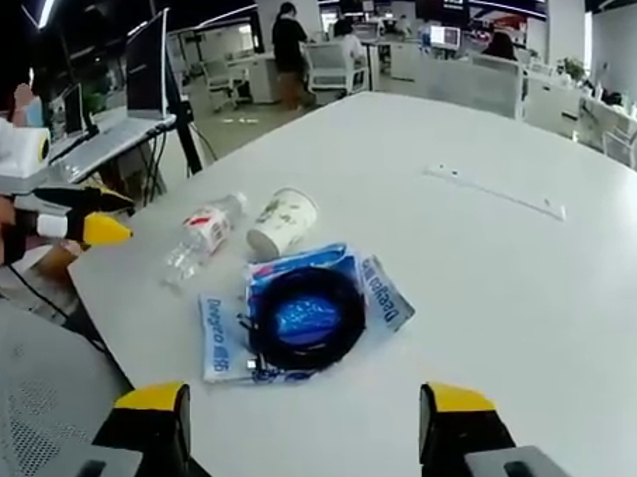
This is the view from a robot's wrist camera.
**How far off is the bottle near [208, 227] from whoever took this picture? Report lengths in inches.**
15.2

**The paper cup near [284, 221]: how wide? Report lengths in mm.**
54

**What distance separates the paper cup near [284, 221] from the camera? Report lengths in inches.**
14.2

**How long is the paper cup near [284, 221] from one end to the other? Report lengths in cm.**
10.0

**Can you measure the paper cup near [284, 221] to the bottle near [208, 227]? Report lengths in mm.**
106

